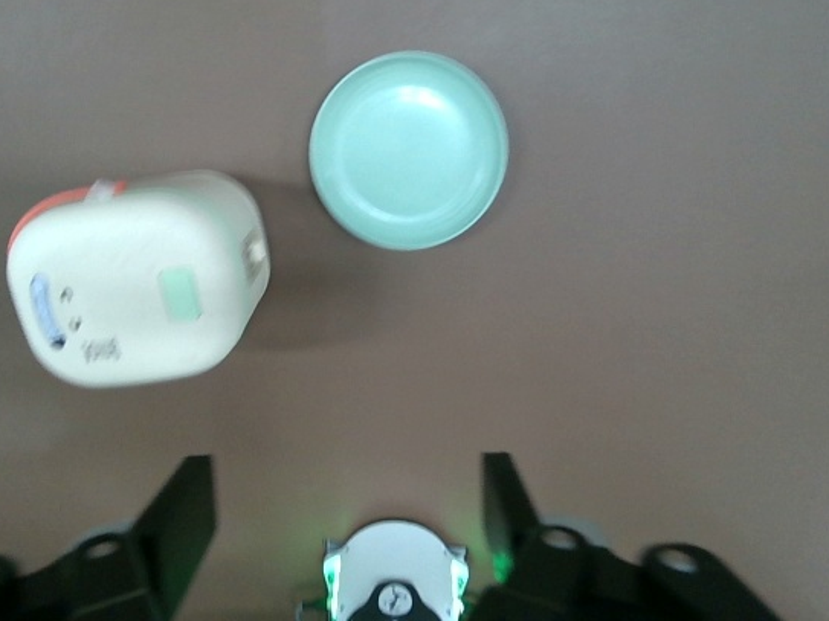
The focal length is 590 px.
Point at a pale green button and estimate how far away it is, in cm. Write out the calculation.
Position in the image: (177, 284)
Endpoints: (174, 269), (185, 321)
Span in the image = sqrt((185 - 174)^2 + (321 - 269)^2) = 53 px
Physical span ≈ 4.5 cm
Distance from the camera = focal length * physical span / span in the image = 590 * 4.5 / 53 = 50.1 cm
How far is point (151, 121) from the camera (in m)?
0.617
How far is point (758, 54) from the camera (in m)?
0.584
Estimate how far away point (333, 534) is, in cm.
76.2
